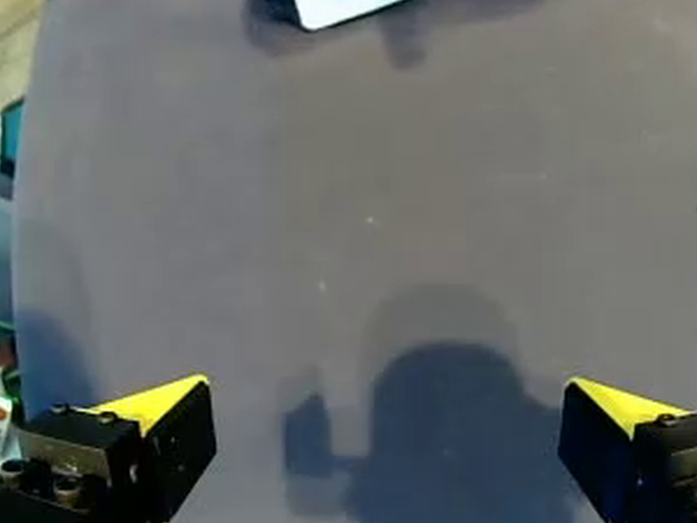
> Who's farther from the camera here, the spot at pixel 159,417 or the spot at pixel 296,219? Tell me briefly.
The spot at pixel 296,219 is the farther one.
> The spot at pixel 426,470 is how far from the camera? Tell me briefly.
Somewhere near 0.207 m.
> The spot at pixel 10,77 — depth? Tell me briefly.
The depth is 1.353 m.
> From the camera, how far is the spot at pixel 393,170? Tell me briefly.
Its depth is about 0.231 m.
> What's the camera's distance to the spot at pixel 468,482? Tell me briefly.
That's 0.202 m.
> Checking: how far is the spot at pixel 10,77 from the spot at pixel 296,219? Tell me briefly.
About 1.745 m apart.
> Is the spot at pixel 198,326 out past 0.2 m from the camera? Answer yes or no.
Yes.
